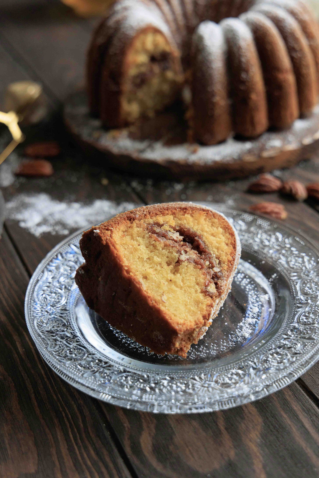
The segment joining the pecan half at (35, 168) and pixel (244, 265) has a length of 24.1cm.
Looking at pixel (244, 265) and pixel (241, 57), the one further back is pixel (241, 57).
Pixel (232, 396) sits 39.3cm from the camera.
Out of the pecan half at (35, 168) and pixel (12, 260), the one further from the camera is the pecan half at (35, 168).
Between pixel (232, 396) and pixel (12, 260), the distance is 21.9cm.
